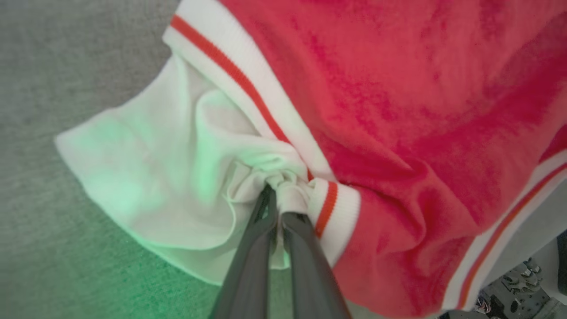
- the point at x=145, y=60 camera depth: 90mm
- viewer distance to the point at x=94, y=287: 89mm
- measured depth of the point at x=37, y=138: 83mm
